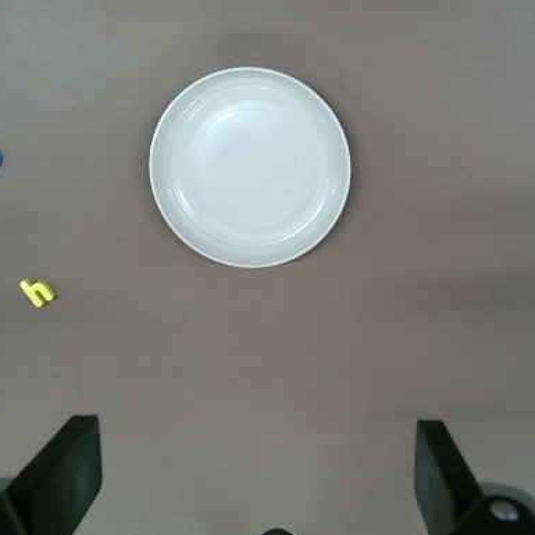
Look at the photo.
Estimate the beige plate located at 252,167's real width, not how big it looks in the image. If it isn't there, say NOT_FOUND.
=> Roughly 200 millimetres.
